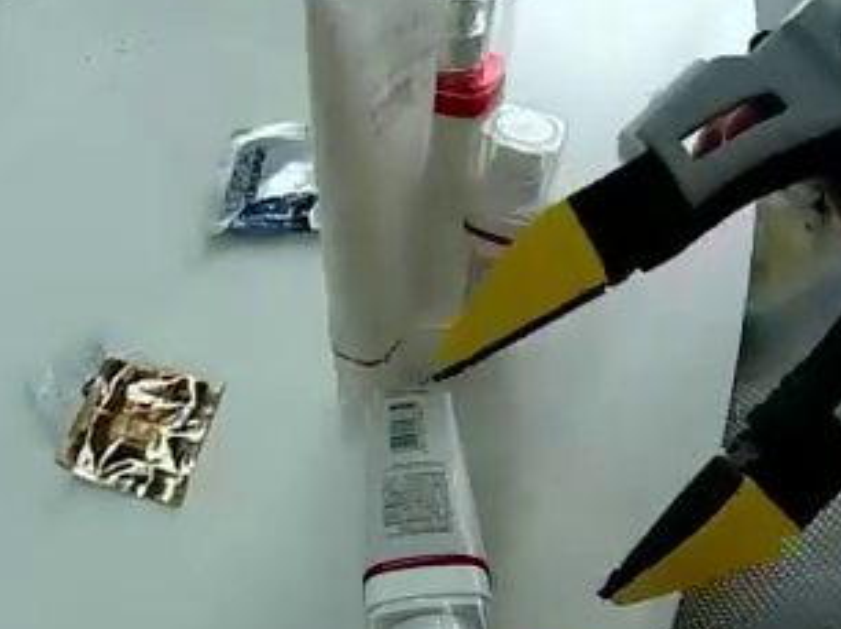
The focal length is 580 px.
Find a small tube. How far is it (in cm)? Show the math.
Location: (424, 583)
Opposite edges: (363, 590), (487, 580)
Size in pixels = √((487 − 363)² + (590 − 580)²) = 124 px
Real size ≈ 2.6 cm
Depth = focal length × real size ÷ size in pixels = 580 × 2.6 ÷ 124 = 12.2 cm
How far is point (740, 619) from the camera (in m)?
0.212
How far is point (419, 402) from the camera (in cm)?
17.5
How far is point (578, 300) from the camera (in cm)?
11.9
